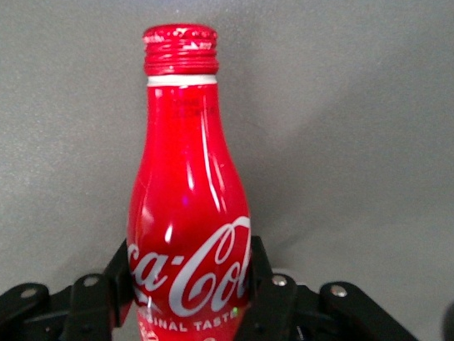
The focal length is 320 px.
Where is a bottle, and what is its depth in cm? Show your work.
Location: (187, 238)
Edges: (135, 182), (240, 182)
Size in the image = 240 - 135 = 105 px
Physical size ≈ 4.0 cm
Depth = focal length * physical size / size in the image = 320 * 4.0 / 105 = 12.2 cm
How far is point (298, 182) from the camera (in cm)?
15.7
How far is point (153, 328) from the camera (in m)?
0.12
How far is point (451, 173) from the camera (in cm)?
15.9
